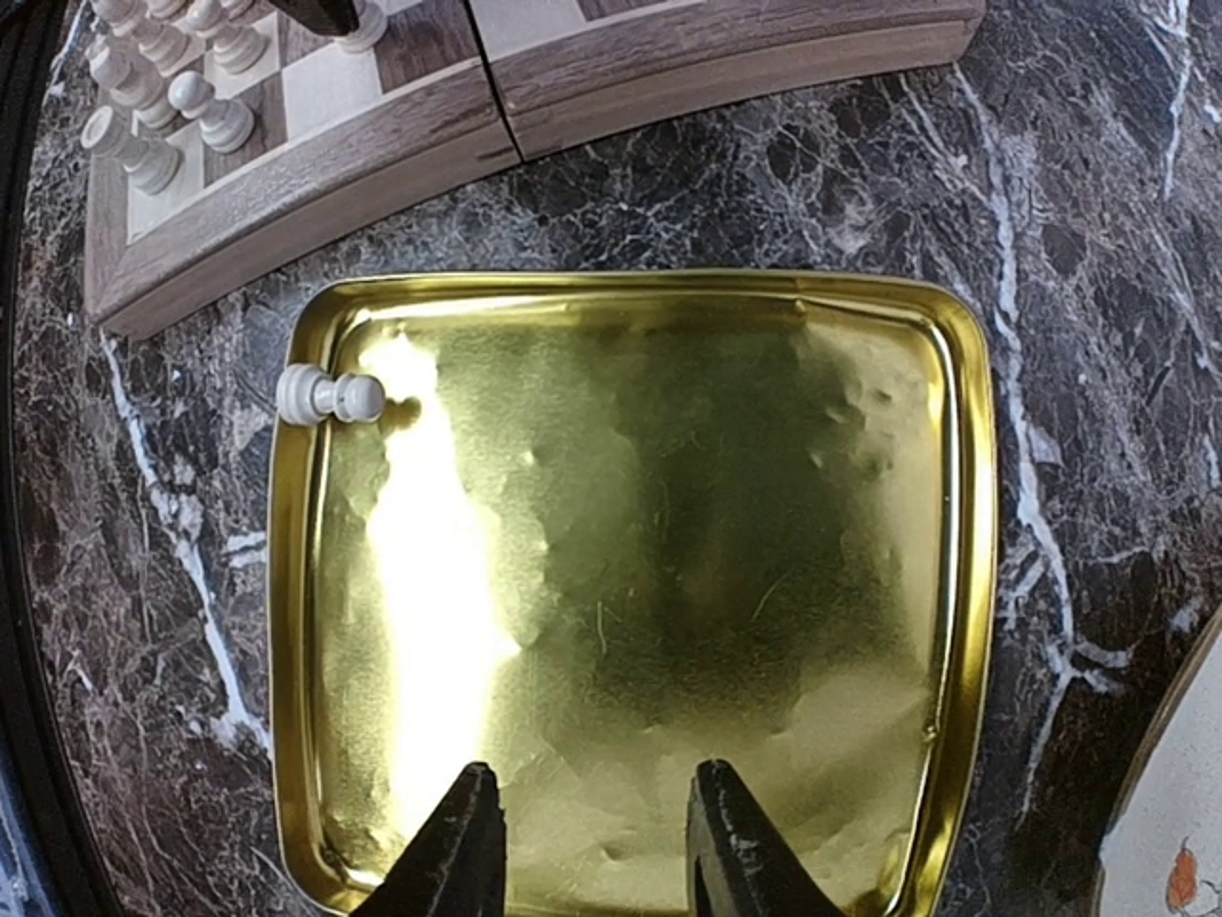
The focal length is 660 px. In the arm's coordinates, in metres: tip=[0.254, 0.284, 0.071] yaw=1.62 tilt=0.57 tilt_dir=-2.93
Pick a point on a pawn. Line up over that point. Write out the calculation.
Pawn: at (226, 119)
Spot straight below the gripper: (621, 703)
Error right in the image ≈ -0.106 m
Error up in the image ≈ 0.151 m
Image right, in the arm's axes = (cos(yaw), sin(yaw)) = (cos(1.62), sin(1.62)) = (-0.049, 0.999)
Image up, in the arm's axes = (-sin(yaw), cos(yaw)) = (-0.999, -0.049)
Move = error right × image right + error up × image up = -0.106 × (-0.049, 0.999) + 0.151 × (-0.999, -0.049) = (-0.146, -0.113) m
Goal = tip + move = (0.254, 0.284) + (-0.146, -0.113) = (0.108, 0.171) m
Length of the move = √((-0.146)² + (-0.113)²) = 0.185 m
Lined up already (within 0.02 m)? 0.185 ≥ 0.02, so no
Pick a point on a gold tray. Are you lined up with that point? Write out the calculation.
Gold tray: at (655, 524)
Spot straight below the gripper: (621, 703)
Error right in the image ≈ 0.008 m
Error up in the image ≈ 0.043 m
Image right, in the arm's axes = (cos(yaw), sin(yaw)) = (cos(1.62), sin(1.62)) = (-0.049, 0.999)
Image up, in the arm's axes = (-sin(yaw), cos(yaw)) = (-0.999, -0.049)
Move = error right × image right + error up × image up = 0.008 × (-0.049, 0.999) + 0.043 × (-0.999, -0.049) = (-0.043, 0.006) m
Goal = tip + move = (0.254, 0.284) + (-0.043, 0.006) = (0.211, 0.290) m
Length of the move = √((-0.043)² + 0.006²) = 0.043 m
Lined up (within 0.02 m)? 0.043 ≥ 0.02, so no
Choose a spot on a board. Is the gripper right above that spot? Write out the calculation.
Board: at (363, 134)
Spot straight below the gripper: (621, 703)
Error right in the image ≈ -0.063 m
Error up in the image ≈ 0.141 m
Image right, in the arm's axes = (cos(yaw), sin(yaw)) = (cos(1.62), sin(1.62)) = (-0.049, 0.999)
Image up, in the arm's axes = (-sin(yaw), cos(yaw)) = (-0.999, -0.049)
Move = error right × image right + error up × image up = -0.063 × (-0.049, 0.999) + 0.141 × (-0.999, -0.049) = (-0.138, -0.070) m
Goal = tip + move = (0.254, 0.284) + (-0.138, -0.070) = (0.116, 0.214) m
Length of the move = √((-0.138)² + (-0.070)²) = 0.155 m
Lined up (within 0.02 m)? 0.155 ≥ 0.02, so no
